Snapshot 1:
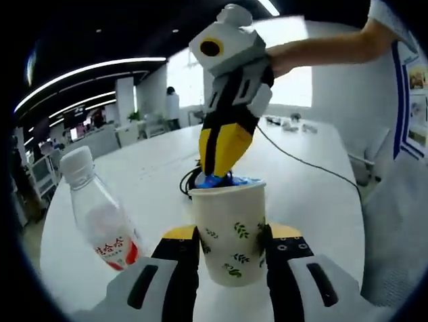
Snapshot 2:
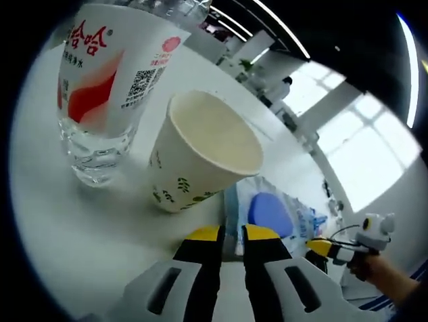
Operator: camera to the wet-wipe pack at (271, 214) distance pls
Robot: 182 mm.
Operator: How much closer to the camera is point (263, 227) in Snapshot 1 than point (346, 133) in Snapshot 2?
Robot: 1598 mm.
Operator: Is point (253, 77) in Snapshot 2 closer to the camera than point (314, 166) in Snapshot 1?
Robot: No.
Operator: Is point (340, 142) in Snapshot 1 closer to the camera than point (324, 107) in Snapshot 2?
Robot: Yes.
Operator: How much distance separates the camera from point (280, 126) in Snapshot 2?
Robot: 823 mm.
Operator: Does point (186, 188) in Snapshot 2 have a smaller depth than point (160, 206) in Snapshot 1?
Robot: Yes.
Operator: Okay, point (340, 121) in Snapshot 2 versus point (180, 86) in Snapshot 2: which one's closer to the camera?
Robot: Point (180, 86) in Snapshot 2.
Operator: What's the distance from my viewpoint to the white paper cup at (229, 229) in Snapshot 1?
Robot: 80 mm.
